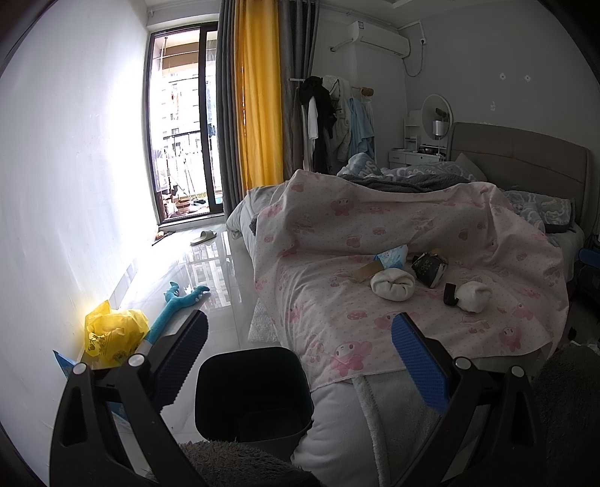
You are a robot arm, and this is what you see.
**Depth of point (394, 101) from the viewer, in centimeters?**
222.0 cm

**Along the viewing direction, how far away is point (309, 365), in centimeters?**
34.8 cm

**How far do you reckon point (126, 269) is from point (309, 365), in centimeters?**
143.7 cm

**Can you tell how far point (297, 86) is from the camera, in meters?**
1.764 m

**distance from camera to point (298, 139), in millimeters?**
1885 mm

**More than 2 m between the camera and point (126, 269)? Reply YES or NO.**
NO

